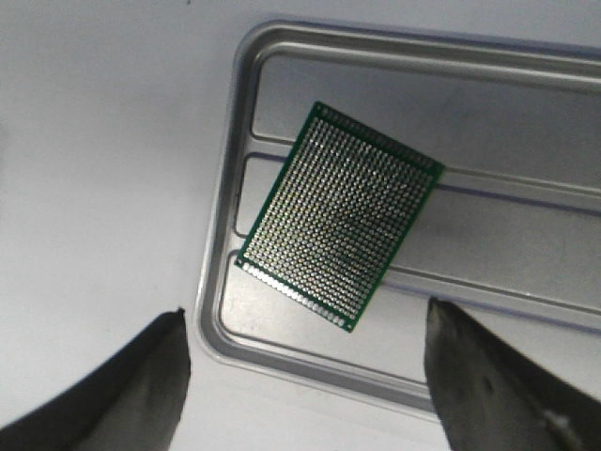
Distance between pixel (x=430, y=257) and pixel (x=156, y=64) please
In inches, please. 6.0 in
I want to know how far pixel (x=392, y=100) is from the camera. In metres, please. 0.192 m
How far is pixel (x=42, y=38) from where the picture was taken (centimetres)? 22.8 cm
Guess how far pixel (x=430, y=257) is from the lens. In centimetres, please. 19.2 cm
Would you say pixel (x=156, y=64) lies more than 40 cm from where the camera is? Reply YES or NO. NO
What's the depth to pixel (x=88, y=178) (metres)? 0.226 m
